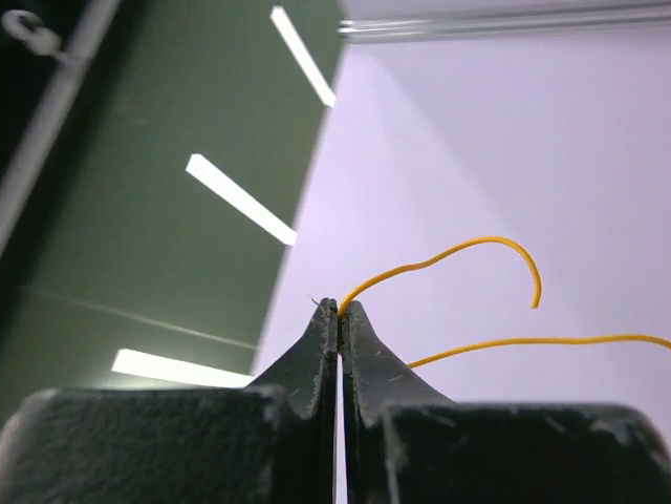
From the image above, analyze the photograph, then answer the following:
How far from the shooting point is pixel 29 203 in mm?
1312

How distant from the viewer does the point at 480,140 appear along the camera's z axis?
0.75 metres

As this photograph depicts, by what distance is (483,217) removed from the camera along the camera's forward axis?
712 mm

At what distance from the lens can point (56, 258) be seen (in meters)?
1.20

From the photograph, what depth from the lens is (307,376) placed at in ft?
0.28

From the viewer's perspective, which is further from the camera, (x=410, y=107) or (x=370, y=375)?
(x=410, y=107)

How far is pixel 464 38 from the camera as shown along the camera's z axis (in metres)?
0.83

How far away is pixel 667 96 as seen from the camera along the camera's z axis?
665mm

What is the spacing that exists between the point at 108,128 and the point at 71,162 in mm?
146

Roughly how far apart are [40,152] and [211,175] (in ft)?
1.97

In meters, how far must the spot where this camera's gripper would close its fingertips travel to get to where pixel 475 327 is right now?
0.56

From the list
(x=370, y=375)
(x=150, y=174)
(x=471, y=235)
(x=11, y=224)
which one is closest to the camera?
(x=370, y=375)

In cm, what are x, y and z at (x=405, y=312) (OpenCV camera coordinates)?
(10.9, 9.5, 71.1)

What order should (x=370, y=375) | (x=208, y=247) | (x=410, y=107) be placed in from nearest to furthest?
(x=370, y=375)
(x=410, y=107)
(x=208, y=247)

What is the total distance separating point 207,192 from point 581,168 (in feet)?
2.58

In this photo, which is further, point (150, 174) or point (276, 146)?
point (150, 174)

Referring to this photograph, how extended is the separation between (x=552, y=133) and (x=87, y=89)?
133.5cm

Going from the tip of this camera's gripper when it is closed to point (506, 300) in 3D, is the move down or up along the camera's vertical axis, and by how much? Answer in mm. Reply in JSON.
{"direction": "down", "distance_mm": 53}

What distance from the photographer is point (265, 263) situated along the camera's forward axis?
956 mm

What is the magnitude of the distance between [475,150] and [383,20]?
13.66 inches

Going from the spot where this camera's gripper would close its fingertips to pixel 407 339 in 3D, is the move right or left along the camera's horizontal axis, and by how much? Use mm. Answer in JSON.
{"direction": "right", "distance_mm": 108}

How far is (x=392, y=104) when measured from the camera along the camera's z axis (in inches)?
32.99

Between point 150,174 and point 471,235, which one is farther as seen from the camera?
point 150,174

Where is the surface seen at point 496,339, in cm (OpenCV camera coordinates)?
(23.3, 12.7, 65.0)

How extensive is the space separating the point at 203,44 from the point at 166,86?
156 millimetres

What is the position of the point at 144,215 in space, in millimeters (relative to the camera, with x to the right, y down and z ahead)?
(-477, -90, 1134)

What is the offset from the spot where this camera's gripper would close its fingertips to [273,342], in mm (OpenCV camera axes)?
(-109, 135, 624)
